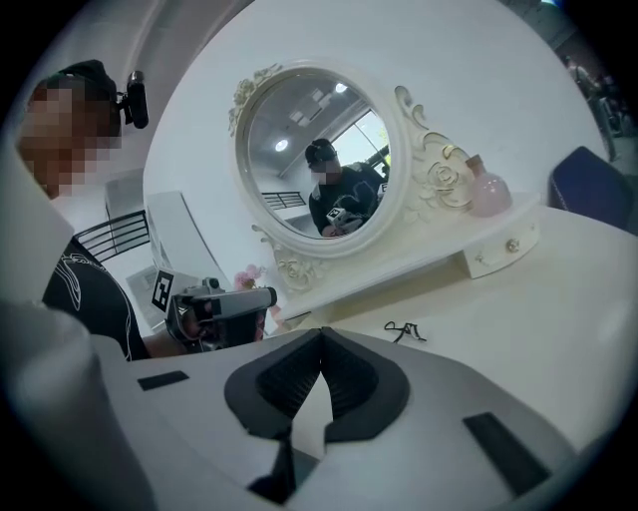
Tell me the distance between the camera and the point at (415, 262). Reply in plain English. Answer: The point at (415, 262) sits about 24.9cm away.
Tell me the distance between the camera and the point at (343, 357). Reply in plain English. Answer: The point at (343, 357) sits about 7.5cm away.
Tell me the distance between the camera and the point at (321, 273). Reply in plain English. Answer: The point at (321, 273) sits about 49.4cm away.
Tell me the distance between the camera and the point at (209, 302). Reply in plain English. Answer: The point at (209, 302) sits about 15.6cm away.
